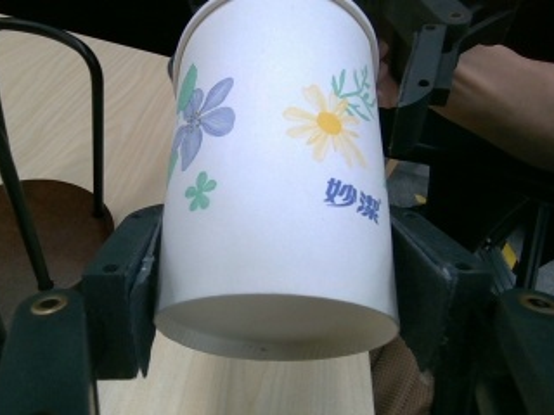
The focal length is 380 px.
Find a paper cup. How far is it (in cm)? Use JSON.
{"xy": [276, 293], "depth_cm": 6.2}
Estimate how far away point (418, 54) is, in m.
0.118
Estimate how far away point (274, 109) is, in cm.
7.4
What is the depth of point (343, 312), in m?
0.069
